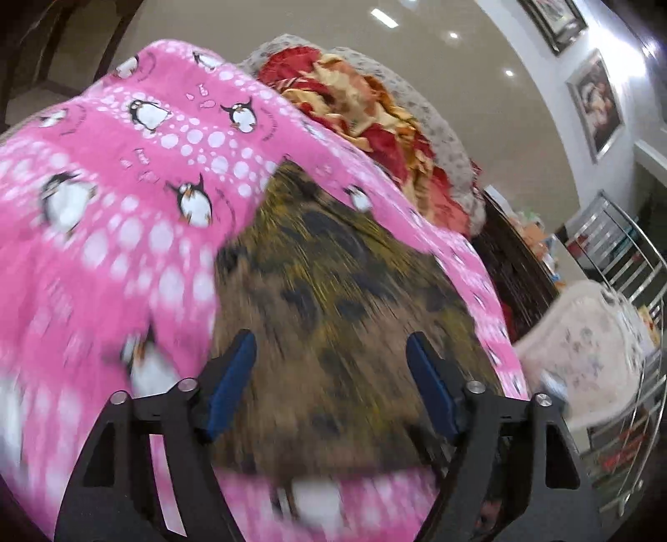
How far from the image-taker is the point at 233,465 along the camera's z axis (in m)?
0.104

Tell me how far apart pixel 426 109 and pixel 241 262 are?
107.4cm

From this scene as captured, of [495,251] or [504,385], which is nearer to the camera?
[504,385]

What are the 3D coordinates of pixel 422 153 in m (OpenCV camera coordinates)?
(0.358, -0.461, 0.866)

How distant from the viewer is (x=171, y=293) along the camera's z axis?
0.142m

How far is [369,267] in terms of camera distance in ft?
0.934

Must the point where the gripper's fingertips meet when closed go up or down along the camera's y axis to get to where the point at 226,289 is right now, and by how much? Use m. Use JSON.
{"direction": "up", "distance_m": 0.023}

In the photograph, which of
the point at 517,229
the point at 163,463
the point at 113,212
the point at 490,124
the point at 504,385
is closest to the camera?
the point at 163,463

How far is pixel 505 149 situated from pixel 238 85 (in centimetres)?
161.9

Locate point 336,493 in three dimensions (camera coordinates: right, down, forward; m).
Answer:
(0.004, 0.149, 0.126)

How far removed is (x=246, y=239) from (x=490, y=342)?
1.744 feet

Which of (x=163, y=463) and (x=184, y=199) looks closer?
(x=163, y=463)

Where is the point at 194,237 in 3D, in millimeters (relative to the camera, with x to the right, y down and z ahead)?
(-103, -28, 176)

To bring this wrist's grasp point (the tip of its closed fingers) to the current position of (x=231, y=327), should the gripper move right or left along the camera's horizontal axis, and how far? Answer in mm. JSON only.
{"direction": "left", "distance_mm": 63}

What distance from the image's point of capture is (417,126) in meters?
0.862

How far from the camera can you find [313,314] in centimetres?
19.2

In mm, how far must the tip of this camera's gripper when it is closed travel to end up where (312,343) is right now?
51

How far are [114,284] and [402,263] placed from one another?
0.314 meters

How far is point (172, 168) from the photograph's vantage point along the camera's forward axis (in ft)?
0.602

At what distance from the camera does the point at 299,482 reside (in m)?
0.120

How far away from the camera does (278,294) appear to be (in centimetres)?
18.4

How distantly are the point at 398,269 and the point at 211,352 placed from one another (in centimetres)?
24.8

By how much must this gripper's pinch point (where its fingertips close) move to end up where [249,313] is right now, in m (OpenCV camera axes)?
(-0.054, -0.008, 0.035)

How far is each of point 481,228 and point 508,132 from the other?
0.653 meters

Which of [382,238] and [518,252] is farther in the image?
[518,252]

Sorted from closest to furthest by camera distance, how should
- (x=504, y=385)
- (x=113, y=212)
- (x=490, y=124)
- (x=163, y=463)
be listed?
(x=163, y=463)
(x=113, y=212)
(x=504, y=385)
(x=490, y=124)

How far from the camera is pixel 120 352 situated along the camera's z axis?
0.324 ft
